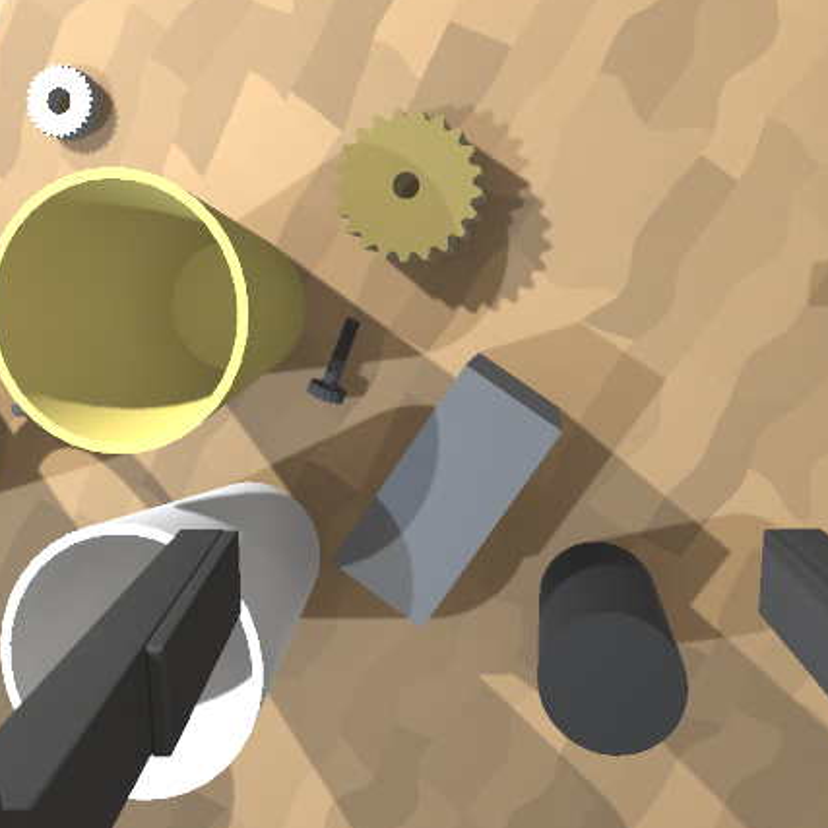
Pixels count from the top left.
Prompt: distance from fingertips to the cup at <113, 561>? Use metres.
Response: 0.184 metres

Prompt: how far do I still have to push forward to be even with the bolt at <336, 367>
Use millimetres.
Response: 165 millimetres

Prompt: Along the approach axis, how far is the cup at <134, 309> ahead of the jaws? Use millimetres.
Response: 162 millimetres

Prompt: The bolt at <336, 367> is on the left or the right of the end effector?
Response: left

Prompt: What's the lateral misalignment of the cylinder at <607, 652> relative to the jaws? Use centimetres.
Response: right: 4.1 centimetres

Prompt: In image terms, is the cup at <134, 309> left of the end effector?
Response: yes

